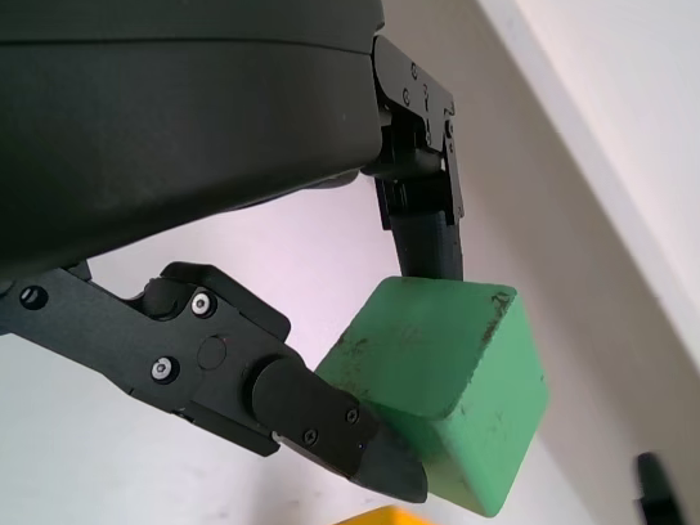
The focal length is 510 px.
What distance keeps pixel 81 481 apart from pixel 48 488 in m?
0.01

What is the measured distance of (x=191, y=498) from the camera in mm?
258

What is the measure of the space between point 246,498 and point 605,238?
548 mm

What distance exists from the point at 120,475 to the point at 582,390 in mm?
657

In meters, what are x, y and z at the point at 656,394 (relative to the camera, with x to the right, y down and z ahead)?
(0.427, 0.184, 0.702)

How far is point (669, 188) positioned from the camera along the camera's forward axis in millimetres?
613

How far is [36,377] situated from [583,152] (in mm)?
599

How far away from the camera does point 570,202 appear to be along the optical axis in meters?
0.64

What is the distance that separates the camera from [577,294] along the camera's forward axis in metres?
0.67

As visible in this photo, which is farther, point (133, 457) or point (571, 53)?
point (571, 53)

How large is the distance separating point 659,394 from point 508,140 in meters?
0.41

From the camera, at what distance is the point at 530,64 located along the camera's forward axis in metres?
0.59

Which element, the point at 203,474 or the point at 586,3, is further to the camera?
the point at 586,3

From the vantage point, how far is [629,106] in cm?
59.2

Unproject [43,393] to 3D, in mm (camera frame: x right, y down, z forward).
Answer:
(-138, 59, 221)

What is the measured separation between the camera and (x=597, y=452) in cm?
74.2

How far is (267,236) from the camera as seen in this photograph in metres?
0.44

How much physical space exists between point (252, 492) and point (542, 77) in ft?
1.76

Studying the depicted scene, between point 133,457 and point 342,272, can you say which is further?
point 342,272

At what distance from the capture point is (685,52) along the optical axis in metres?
0.57

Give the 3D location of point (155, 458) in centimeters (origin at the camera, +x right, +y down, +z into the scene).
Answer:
(-9.9, 10.0, 25.2)
